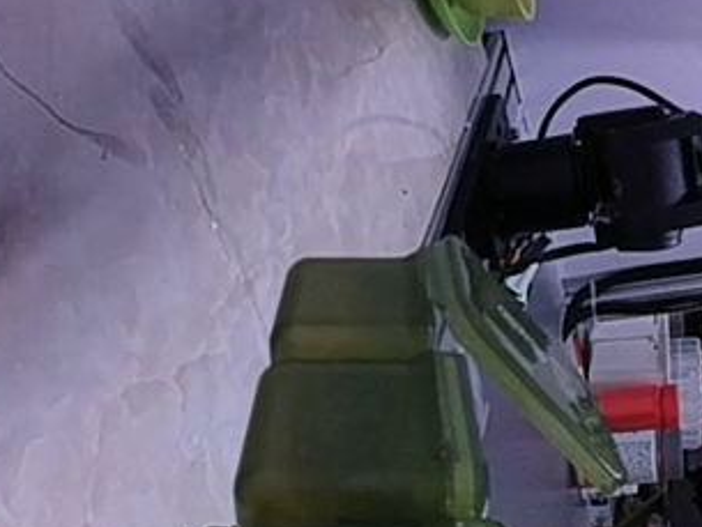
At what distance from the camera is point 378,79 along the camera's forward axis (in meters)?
0.379

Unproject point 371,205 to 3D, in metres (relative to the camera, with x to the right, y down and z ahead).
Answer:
(0.009, -0.025, 0.354)

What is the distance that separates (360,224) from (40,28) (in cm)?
18.9

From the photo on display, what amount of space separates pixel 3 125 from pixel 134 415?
77 millimetres

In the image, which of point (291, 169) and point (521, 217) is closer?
point (291, 169)

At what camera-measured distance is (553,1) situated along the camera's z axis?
2.190 feet

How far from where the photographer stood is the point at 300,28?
12.03 inches

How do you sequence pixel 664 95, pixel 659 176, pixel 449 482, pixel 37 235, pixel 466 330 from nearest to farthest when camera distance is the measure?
pixel 449 482 < pixel 466 330 < pixel 37 235 < pixel 659 176 < pixel 664 95

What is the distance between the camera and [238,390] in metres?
0.240

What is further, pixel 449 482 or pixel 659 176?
pixel 659 176

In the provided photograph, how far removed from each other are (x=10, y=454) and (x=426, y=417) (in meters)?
0.109

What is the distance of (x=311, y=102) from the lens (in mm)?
308

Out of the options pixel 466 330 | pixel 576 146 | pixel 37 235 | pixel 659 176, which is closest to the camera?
pixel 466 330

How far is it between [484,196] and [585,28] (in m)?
0.272

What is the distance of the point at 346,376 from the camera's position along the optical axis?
0.087m

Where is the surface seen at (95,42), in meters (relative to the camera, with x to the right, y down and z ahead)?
(-0.064, -0.054, 0.191)

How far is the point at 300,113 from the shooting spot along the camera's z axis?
29.8 cm

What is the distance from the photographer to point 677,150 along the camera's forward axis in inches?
18.15

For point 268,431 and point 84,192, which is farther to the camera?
point 84,192

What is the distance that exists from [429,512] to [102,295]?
0.133m

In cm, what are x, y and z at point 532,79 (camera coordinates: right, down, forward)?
(16.7, -16.6, 71.6)

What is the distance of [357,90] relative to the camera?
0.353m

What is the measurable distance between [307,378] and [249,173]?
17.9 centimetres
